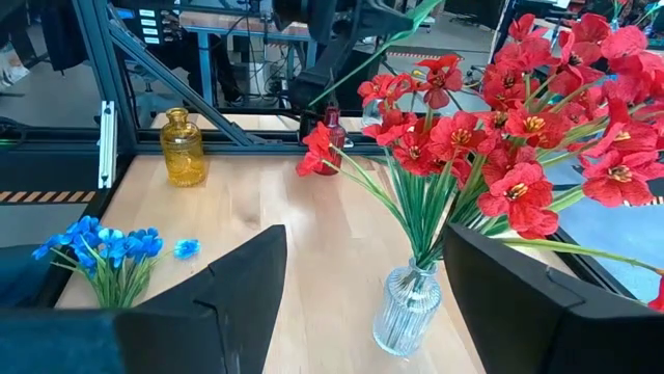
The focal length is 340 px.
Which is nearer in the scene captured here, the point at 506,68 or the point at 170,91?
the point at 506,68

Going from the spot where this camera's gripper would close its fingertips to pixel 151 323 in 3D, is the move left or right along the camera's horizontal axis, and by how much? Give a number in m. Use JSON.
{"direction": "left", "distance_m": 0.032}

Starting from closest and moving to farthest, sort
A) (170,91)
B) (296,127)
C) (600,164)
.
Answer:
(600,164) → (170,91) → (296,127)

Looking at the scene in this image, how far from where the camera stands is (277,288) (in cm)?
9.4

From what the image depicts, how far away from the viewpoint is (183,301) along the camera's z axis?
2.38 inches

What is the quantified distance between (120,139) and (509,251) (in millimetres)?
696

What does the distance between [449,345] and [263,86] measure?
2.66m

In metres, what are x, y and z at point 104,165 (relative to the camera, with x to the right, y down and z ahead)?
(-0.382, -0.031, 0.566)

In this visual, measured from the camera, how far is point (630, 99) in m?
0.17

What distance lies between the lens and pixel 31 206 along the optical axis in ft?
5.26

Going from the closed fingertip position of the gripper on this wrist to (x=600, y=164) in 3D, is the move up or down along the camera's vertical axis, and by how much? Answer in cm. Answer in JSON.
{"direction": "up", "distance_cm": 2.8}

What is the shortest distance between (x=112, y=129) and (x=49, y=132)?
0.18 m

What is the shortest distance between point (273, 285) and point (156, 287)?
40.3 cm

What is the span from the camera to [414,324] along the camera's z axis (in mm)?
356

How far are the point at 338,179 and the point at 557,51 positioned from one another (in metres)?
0.49

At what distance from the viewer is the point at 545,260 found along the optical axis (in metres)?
0.54

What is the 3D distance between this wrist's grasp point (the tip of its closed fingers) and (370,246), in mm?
424

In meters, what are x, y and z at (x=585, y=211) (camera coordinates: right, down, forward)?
(1.682, 0.179, 2.204)

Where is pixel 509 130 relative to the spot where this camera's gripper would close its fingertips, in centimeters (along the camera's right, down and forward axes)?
(9.0, -4.9, 7.8)

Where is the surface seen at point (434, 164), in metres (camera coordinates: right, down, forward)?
(0.077, -0.015, 0.250)

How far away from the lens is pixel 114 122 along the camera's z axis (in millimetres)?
584

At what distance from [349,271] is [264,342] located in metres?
0.41

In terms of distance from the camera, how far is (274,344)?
381mm

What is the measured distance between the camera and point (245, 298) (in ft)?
0.23

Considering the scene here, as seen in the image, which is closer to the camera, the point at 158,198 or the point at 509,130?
the point at 509,130

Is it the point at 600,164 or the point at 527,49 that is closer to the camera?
the point at 600,164

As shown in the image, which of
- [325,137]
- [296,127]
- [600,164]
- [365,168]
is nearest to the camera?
[600,164]
